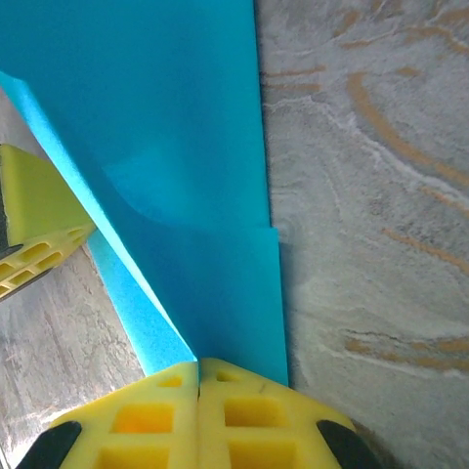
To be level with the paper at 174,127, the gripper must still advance 2.3 cm.
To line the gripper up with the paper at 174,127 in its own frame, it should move 0.6 cm left and 5.6 cm up.
